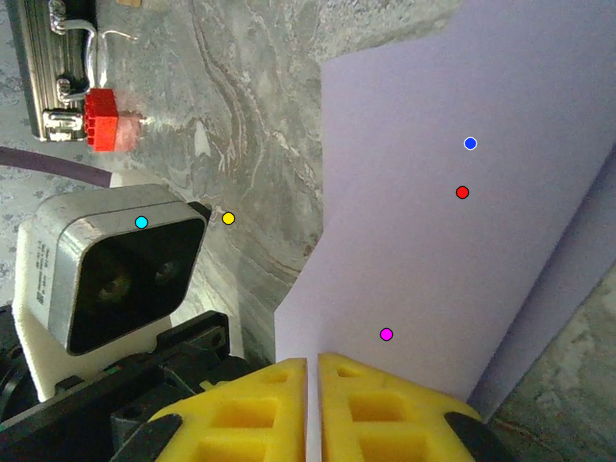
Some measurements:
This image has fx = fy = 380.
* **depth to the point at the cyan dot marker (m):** 0.10
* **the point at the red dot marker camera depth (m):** 0.07
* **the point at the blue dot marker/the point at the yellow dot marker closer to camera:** point at the blue dot marker
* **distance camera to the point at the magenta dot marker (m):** 0.09
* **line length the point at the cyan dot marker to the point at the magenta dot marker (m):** 0.07
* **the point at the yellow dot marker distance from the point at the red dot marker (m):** 0.12
